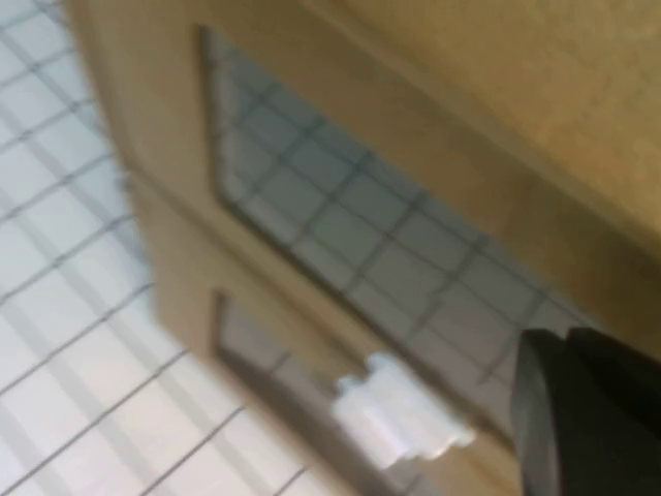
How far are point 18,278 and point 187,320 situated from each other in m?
0.142

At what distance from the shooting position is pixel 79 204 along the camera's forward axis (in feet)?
1.413

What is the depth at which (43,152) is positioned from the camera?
1.475ft

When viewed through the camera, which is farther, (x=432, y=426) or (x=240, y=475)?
(x=240, y=475)

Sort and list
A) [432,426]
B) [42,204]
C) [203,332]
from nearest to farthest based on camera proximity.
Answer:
[432,426]
[203,332]
[42,204]

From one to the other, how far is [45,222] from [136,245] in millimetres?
63

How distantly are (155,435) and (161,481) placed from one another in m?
0.025

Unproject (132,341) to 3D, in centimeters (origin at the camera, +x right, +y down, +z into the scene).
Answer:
(-11.7, 5.3, 38.5)

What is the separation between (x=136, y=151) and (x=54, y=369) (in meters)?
0.205

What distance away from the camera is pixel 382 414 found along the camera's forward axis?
0.210m

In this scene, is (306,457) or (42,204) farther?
(42,204)

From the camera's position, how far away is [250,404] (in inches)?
13.99

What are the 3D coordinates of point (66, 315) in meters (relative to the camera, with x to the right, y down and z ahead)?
(-0.159, 0.038, 0.391)

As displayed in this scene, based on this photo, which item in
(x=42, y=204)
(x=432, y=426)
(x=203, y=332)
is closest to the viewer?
(x=432, y=426)

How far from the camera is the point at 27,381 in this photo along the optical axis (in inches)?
14.56

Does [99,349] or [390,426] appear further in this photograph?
[99,349]

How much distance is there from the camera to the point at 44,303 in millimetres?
394

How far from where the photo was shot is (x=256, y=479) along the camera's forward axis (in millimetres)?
351

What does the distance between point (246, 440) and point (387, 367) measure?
18.0 centimetres

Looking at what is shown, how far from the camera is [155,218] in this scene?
0.257 meters

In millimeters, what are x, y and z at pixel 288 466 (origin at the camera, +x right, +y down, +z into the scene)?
(-19, 120, 356)

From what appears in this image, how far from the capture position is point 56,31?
1.662 feet

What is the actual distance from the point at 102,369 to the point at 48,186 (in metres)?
0.143
